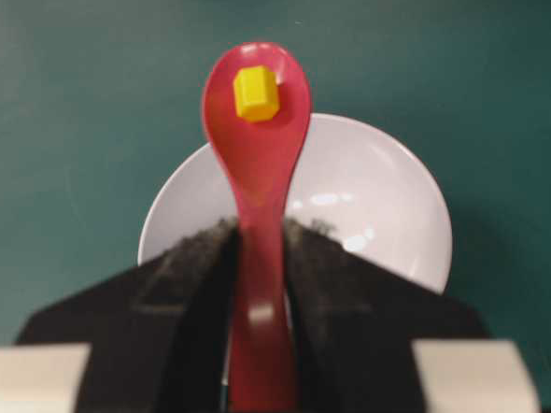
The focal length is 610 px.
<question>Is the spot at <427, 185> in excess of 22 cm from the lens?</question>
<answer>Yep.</answer>
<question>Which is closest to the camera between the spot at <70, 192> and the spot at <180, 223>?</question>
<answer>The spot at <180, 223>.</answer>
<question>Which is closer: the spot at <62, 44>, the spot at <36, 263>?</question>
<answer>The spot at <36, 263>.</answer>
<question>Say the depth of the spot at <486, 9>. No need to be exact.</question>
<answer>45 cm.</answer>
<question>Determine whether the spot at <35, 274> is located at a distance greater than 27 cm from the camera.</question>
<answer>Yep.</answer>
